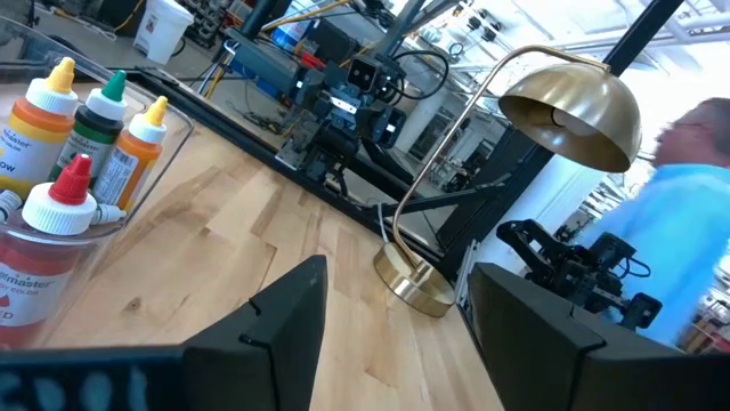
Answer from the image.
Input: closer one? point 171,313 / point 552,386
Output: point 552,386
Input: Point 53,214 — depth in inches?
Output: 6.3
Input: For this image, determine the depth of point 160,322. [inches]
Output: 9.5
Input: Less than 1 inch from the camera: is that where point 550,367 is? True or false?
Output: false
